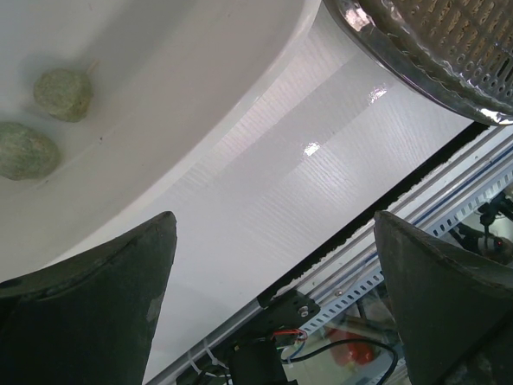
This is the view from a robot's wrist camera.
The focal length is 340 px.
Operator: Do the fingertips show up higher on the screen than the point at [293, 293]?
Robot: yes
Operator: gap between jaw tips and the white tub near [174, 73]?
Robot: 114 millimetres
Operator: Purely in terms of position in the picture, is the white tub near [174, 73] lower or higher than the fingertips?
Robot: higher
